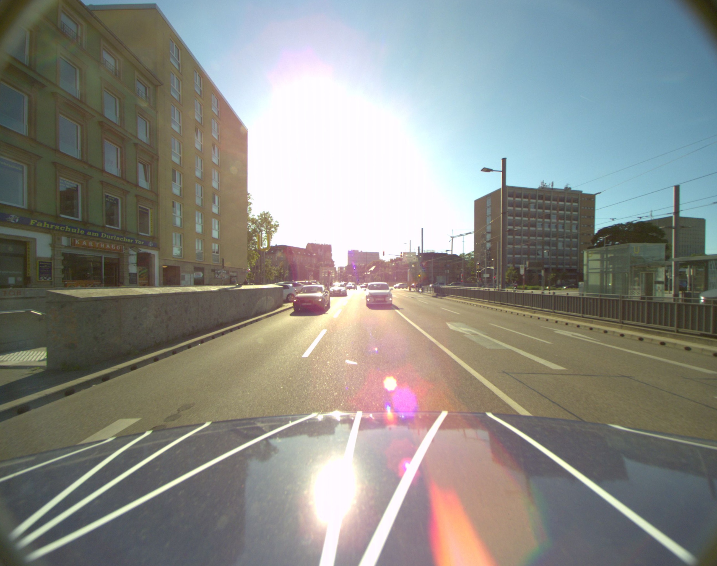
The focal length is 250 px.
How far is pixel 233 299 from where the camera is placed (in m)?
9.47

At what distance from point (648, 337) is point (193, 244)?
97.4 feet

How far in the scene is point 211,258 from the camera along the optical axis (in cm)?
2670

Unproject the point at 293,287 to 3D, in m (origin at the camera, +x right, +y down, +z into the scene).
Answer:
(-5.31, 0.13, 20.05)

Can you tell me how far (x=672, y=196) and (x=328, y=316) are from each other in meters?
21.9

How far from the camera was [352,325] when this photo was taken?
9.64m

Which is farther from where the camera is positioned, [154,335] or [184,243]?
[184,243]

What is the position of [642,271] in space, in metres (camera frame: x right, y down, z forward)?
(20.75, -1.02, 18.48)

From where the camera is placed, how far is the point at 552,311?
11.1 meters

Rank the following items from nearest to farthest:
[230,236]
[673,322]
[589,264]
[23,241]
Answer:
[673,322], [23,241], [589,264], [230,236]

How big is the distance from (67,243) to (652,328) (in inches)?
1000

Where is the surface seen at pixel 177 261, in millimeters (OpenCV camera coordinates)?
(-15735, -2144, 21673)

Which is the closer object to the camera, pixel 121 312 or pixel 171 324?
pixel 121 312

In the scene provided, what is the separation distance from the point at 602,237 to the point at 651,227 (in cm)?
1051

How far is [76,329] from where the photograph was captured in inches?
168

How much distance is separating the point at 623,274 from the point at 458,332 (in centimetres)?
1870

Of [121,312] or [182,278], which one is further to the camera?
[182,278]

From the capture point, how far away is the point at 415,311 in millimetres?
14622

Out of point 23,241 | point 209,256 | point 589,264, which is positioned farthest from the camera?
point 209,256

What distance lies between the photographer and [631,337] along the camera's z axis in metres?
7.74

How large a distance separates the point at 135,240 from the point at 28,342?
15.4 metres

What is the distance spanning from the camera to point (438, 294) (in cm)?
2787

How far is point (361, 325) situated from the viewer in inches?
377
